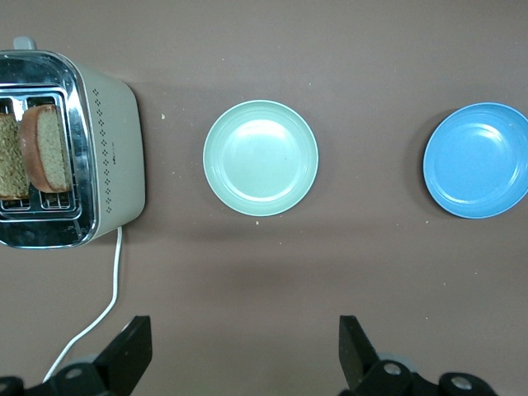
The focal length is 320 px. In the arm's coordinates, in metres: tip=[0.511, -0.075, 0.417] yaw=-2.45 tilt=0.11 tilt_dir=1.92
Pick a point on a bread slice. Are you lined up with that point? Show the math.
Bread slice: pixel (43, 144)
Going straight down, the gripper lands at: (269, 192)
Offset right in the picture ≈ -0.251 m
Offset up in the picture ≈ 0.091 m
Picture right, in the arm's axes = (cos(yaw), sin(yaw)) = (cos(-2.45), sin(-2.45)) = (-0.770, -0.638)
Picture up, in the arm's axes = (-sin(yaw), cos(yaw)) = (0.638, -0.770)
Move = offset right · picture right + offset up · picture up = -0.251 · (-0.770, -0.638) + 0.091 · (0.638, -0.770) = (0.251, 0.090) m
Target = tip + move = (0.511, -0.075) + (0.251, 0.090) = (0.762, 0.015) m
Length of the move = √(0.251² + 0.090²) = 0.267 m
Lined up (within 0.02 m)? 0.267 ≥ 0.02, so no
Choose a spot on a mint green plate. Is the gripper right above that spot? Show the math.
Mint green plate: pixel (261, 157)
Going straight down, the gripper lands at: (269, 192)
Offset right in the picture ≈ -0.014 m
Offset up in the picture ≈ 0.062 m
Picture right, in the arm's axes = (cos(yaw), sin(yaw)) = (cos(-2.45), sin(-2.45)) = (-0.770, -0.638)
Picture up, in the arm's axes = (-sin(yaw), cos(yaw)) = (0.638, -0.770)
Move = offset right · picture right + offset up · picture up = -0.014 · (-0.770, -0.638) + 0.062 · (0.638, -0.770) = (0.050, -0.039) m
Target = tip + move = (0.511, -0.075) + (0.050, -0.039) = (0.561, -0.114) m
Length of the move = √(0.050² + (-0.039)²) = 0.063 m
Lined up (within 0.02 m)? 0.063 ≥ 0.02, so no
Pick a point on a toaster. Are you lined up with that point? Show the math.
Toaster: pixel (96, 105)
Going straight down, the gripper lands at: (269, 192)
Offset right in the picture ≈ -0.222 m
Offset up in the picture ≈ 0.141 m
Picture right, in the arm's axes = (cos(yaw), sin(yaw)) = (cos(-2.45), sin(-2.45)) = (-0.770, -0.638)
Picture up, in the arm's axes = (-sin(yaw), cos(yaw)) = (0.638, -0.770)
Move = offset right · picture right + offset up · picture up = -0.222 · (-0.770, -0.638) + 0.141 · (0.638, -0.770) = (0.261, 0.033) m
Target = tip + move = (0.511, -0.075) + (0.261, 0.033) = (0.772, -0.042) m
Length of the move = √(0.261² + 0.033²) = 0.263 m
Lined up (within 0.02 m)? 0.263 ≥ 0.02, so no
